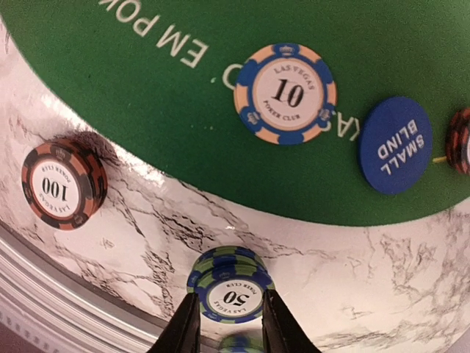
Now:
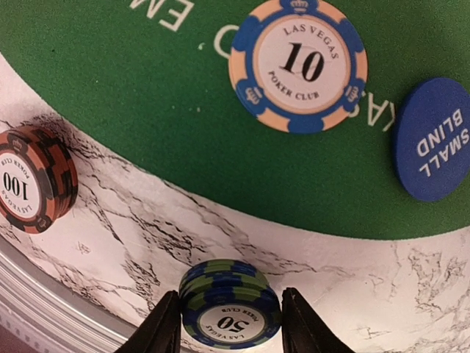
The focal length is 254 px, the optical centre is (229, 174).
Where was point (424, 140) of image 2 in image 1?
[383, 146]
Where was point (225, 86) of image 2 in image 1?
[231, 110]
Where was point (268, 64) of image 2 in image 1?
[263, 95]
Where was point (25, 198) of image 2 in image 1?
[64, 200]
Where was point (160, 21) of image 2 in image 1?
[181, 59]
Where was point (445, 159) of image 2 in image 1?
[403, 160]
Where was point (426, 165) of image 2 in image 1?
[386, 165]
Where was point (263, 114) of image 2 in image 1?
[260, 131]
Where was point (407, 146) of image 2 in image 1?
[370, 151]
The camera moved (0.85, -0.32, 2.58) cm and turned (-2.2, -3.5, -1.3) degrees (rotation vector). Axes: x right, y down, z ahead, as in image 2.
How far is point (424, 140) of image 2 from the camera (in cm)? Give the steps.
Match in image 1: (383, 146)
Lens distortion: too large to triangulate
Estimated depth ~ 7.1 cm
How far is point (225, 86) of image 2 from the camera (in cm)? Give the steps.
Match in image 1: (231, 110)
Lens distortion: small
With the camera's turn undone = (231, 110) rotated by (2.2, 3.5, 1.3) degrees = (248, 100)
Disparity in x = 248 - 225 = 23 px
Pixels from centre = 248 - 229 = 19 px
Depth = (focal length * move right - pixels from centre * move ahead) / disparity = (254 * 0.85 - 19 * 2.58) / 23 = (215.9 - 49.02) / 23 = 166.88 / 23 = 7.3 cm
